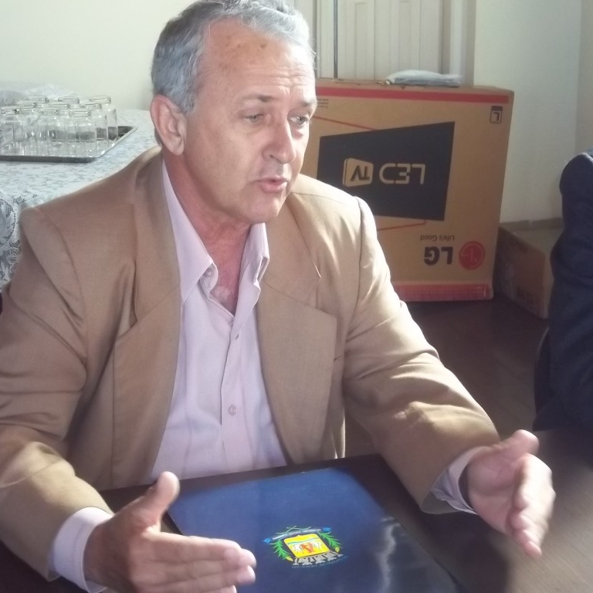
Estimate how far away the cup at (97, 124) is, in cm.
365.8
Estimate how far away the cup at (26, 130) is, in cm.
369.7
